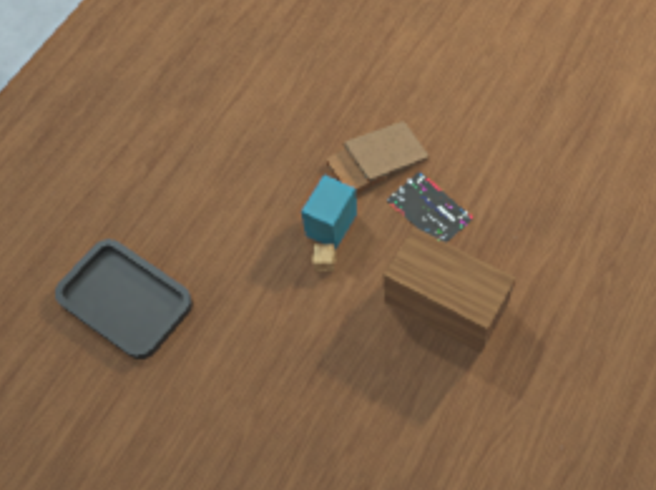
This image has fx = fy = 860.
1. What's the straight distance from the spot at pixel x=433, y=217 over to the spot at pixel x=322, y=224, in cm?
13
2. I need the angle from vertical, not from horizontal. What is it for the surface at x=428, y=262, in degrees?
90
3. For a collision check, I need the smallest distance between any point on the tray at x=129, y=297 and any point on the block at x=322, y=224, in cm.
14
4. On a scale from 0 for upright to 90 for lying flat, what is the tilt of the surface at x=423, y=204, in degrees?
90
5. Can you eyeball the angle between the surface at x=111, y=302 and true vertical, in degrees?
90
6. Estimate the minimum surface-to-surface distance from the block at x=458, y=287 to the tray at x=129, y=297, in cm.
20
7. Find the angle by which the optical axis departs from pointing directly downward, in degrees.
27
